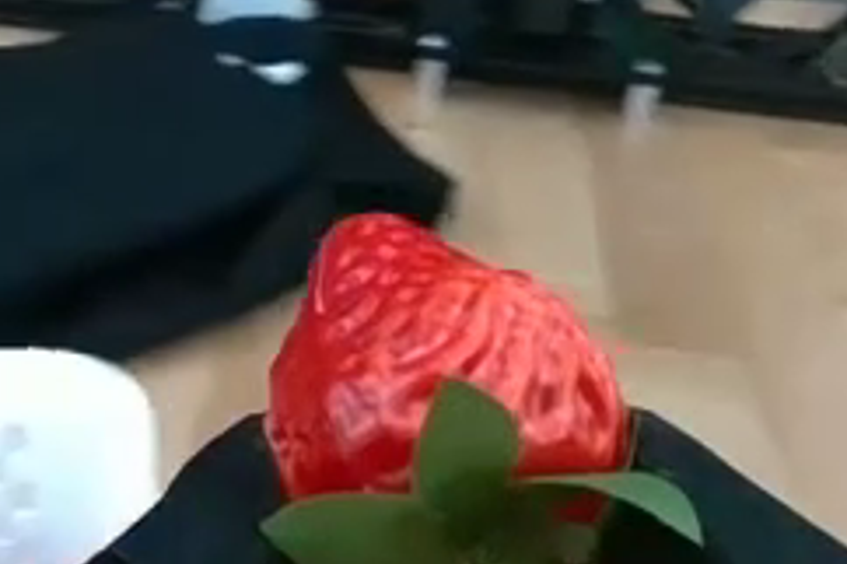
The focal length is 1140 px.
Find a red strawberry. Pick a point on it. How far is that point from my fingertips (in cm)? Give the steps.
Where the fingertips would meet: pixel (451, 465), depth ≈ 11.0 cm
Red strawberry: pixel (418, 313), depth ≈ 9.0 cm
Ahead = object depth - fingertip depth = 9.0 - 11.0 = -2.0 cm
Right of the fingertips ≈ -0.4 cm
Down from the fingertips ≈ -1.5 cm
Distance = √(ahead² + right² + down²) = √((-2.0)² + (-0.4)² + (-1.5)²) = 2.5 cm
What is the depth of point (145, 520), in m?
0.079
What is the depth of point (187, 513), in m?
0.080
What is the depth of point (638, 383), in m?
0.397
